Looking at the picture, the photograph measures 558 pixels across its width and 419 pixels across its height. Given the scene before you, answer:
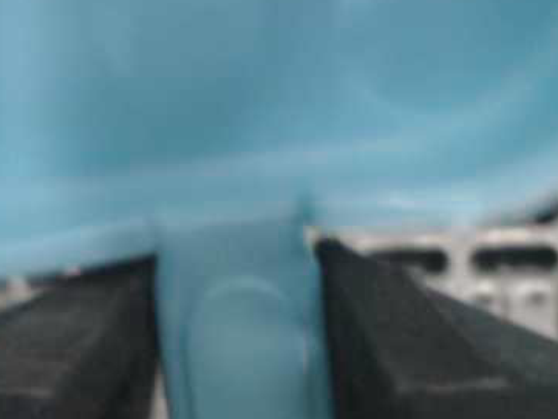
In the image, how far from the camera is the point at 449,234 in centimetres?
23.2

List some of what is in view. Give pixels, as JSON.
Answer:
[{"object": "scoop", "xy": [249, 40]}]

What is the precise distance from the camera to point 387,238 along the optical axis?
23.4 centimetres

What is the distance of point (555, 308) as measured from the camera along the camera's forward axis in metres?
0.236

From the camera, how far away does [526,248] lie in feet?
0.770
